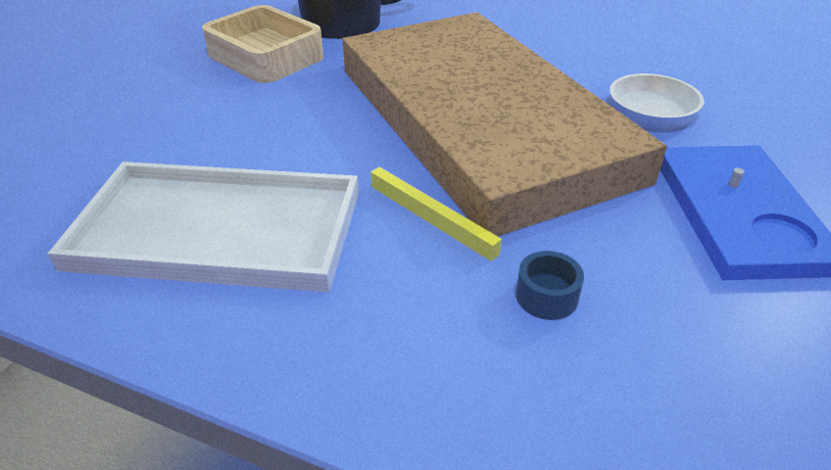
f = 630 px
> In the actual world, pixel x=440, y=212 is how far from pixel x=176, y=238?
16 cm
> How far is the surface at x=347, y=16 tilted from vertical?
3 degrees
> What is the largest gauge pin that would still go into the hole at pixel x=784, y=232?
4 cm
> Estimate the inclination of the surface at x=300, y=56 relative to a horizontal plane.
90 degrees
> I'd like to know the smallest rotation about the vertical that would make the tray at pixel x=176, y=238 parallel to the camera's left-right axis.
6 degrees
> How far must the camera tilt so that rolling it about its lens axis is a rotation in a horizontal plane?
49 degrees
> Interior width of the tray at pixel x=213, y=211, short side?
9 cm
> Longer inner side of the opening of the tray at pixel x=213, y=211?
16 cm
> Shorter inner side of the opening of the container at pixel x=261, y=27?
6 cm
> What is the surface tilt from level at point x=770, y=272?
90 degrees
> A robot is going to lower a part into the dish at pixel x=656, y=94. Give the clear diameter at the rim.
7 cm
